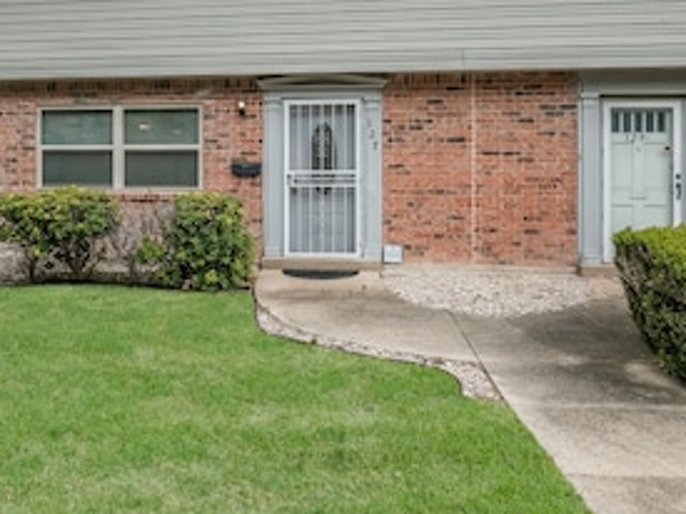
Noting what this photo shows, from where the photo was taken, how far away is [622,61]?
898 cm

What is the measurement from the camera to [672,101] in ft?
30.8

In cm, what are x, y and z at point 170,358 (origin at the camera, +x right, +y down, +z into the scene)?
(-146, 81, 581)

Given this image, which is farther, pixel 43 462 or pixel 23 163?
pixel 23 163

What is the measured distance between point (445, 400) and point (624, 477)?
4.16ft

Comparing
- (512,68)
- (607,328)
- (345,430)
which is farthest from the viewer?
(512,68)

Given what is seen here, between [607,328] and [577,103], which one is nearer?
[607,328]

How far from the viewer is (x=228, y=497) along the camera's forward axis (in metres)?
3.54

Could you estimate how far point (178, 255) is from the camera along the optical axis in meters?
8.52

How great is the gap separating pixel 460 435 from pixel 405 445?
38cm

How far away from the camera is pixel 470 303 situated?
789 centimetres

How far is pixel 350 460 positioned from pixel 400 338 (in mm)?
2562

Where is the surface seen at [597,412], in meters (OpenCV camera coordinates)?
(1.58, 0.95, 4.99)

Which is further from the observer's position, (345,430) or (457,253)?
(457,253)

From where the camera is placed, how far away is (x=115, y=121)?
9.40m

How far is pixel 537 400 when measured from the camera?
16.9 ft

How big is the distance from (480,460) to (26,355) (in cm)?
378

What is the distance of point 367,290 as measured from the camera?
8.39m

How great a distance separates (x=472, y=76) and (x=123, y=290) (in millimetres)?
5294

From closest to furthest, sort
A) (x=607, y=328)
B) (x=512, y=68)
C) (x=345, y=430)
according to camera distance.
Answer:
(x=345, y=430)
(x=607, y=328)
(x=512, y=68)

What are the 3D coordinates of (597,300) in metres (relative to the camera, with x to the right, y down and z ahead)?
(2.68, 0.39, 8.23)

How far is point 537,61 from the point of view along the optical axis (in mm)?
8966

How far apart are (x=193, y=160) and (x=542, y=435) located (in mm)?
6388
